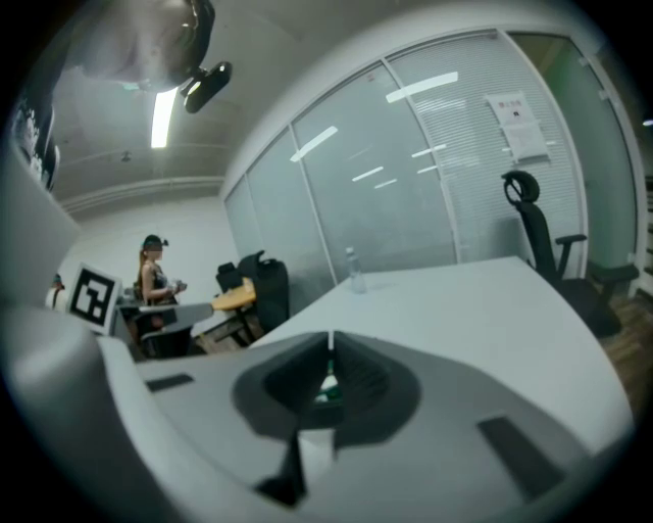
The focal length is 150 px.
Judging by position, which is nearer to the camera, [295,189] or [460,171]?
[460,171]

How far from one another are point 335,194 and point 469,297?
1215mm

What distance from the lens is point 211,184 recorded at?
8.362 feet

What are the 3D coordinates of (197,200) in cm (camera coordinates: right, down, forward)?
(-275.6, -116.7, 248.4)

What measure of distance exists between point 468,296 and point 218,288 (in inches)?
138.48

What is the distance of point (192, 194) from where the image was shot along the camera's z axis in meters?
2.403

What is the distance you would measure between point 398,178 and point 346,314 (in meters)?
0.976

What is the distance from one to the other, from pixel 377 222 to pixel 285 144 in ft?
4.518

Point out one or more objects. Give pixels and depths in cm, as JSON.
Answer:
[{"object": "green tissue pack", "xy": [329, 388], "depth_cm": 21.1}]

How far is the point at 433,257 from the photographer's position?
983 mm

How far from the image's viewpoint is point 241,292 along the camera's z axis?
1567mm

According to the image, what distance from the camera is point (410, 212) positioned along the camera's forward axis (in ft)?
3.279

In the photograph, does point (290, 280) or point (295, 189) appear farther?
point (290, 280)

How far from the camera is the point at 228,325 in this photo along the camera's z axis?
2540mm

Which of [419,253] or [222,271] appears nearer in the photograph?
[419,253]

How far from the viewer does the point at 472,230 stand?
30.88 inches

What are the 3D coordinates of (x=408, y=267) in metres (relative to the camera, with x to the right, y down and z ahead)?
(0.599, 0.077, 1.106)

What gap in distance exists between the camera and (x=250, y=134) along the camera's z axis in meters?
1.812
